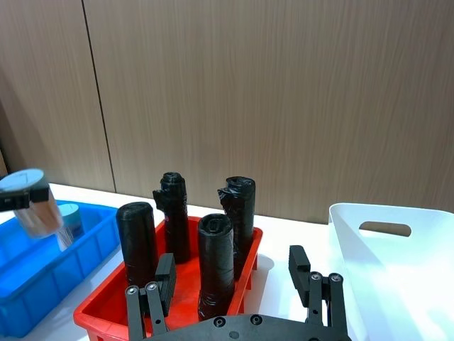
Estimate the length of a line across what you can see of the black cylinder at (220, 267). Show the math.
True size ≈ 3.8 cm
Opposite edges: (200, 267), (233, 267)
Size in pixels = 233 - 200 = 33 px
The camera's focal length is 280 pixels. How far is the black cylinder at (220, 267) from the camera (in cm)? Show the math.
Depth = focal length * true size / size in pixels = 280 * 3.8 / 33 = 32.2 cm
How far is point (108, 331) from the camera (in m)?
0.294
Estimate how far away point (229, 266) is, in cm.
32.4
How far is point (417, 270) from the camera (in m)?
0.454
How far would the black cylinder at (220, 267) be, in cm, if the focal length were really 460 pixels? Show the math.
Depth = focal length * true size / size in pixels = 460 * 3.8 / 33 = 53.0 cm
